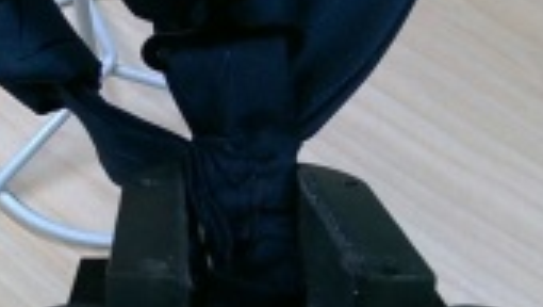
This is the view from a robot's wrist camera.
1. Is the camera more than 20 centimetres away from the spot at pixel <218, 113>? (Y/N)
N
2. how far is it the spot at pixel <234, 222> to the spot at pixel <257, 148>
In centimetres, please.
1.0
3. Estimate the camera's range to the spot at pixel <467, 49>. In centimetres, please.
34.2
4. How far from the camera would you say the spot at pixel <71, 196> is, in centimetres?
28.2
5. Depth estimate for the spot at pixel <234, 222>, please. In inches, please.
3.4
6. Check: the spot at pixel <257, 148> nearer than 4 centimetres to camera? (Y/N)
N
